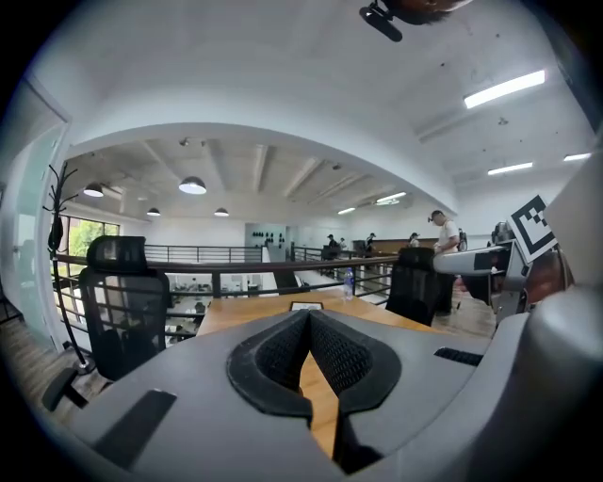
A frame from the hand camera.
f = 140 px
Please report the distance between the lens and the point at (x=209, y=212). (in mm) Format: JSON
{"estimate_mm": 5251}
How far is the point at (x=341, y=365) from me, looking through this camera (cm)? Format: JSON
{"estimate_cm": 6.7}
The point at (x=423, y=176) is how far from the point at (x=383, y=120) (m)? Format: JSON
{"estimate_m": 1.316}
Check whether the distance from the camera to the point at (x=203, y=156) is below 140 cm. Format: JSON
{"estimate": false}
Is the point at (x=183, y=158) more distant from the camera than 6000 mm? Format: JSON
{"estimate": false}
